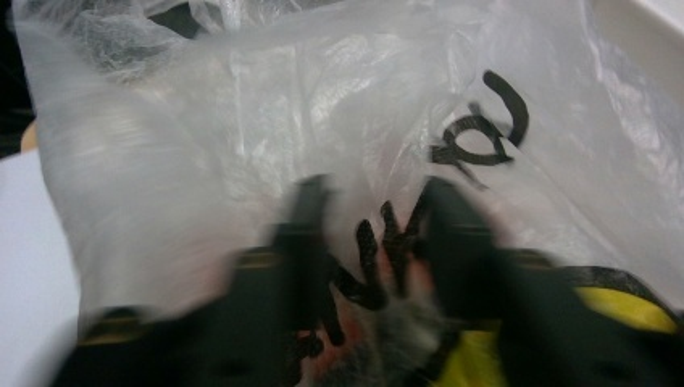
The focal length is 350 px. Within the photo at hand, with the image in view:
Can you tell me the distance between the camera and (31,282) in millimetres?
207

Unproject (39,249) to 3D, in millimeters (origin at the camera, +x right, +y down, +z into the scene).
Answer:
(-189, 35, 217)

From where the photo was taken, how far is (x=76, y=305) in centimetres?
19.8

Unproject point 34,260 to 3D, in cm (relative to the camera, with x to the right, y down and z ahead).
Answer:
(-18.9, 4.1, 21.4)

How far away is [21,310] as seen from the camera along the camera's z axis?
199mm

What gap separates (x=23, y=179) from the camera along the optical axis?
24.5 cm

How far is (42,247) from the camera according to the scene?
21.8 centimetres

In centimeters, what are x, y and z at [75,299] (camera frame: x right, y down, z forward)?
(-15.4, 6.1, 20.0)

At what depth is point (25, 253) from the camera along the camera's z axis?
0.710 ft

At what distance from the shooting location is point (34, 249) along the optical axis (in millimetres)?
218

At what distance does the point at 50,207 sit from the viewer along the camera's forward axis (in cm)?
23.3

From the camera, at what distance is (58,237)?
22.0 cm
